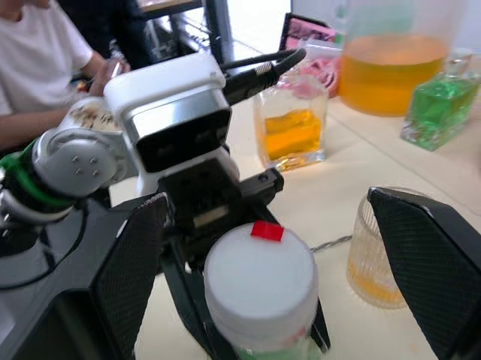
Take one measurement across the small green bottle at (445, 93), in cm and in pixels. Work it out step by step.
Physical span ≈ 12.9 cm
Edges: (424, 148), (460, 55)
Span in pixels = sqrt((460 - 424)^2 + (148 - 55)^2) = 100 px
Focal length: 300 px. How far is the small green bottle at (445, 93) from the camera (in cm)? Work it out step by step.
Distance = focal length * physical span / span in pixels = 300 * 12.9 / 100 = 38.7 cm
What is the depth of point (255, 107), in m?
0.400
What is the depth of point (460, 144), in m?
0.433
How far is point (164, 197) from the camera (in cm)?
9.9
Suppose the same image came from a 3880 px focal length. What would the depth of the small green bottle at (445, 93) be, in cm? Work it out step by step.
Distance = focal length * physical span / span in pixels = 3880 * 12.9 / 100 = 500.5 cm
